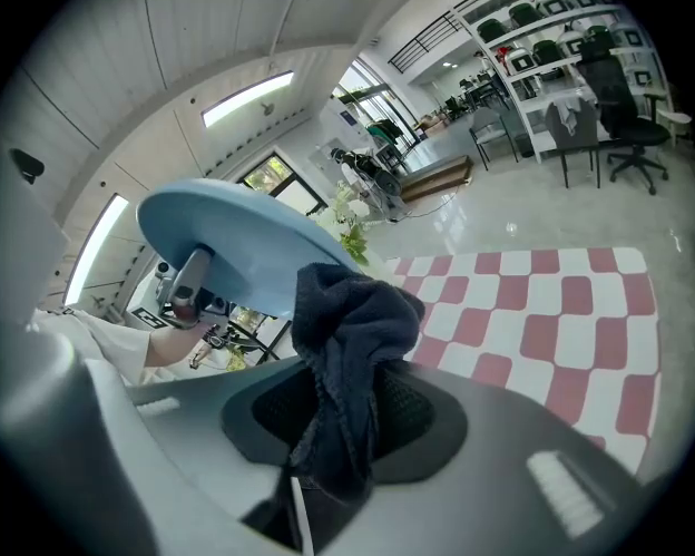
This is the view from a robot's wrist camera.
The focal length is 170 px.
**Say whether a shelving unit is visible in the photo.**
Yes, it is.

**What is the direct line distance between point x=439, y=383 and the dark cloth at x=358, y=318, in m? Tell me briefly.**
The direct distance between point x=439, y=383 and the dark cloth at x=358, y=318 works out to 0.05 m.

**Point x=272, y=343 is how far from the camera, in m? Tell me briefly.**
In camera coordinates, point x=272, y=343 has a depth of 2.86 m.

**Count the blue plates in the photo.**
One blue plate.

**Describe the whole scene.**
A wide-angle view shows a gripper with a dark, fuzzy cloth between its jaws, next to a light blue plate held by another metal gripper. Behind them is a bright indoor workspace with a red-and-white checkered tabletop or mat, a shiny grey floor, chairs and a white shelving unit full of equipment. Long lights run along the ceiling, and windows or glass doors are visible in the background.

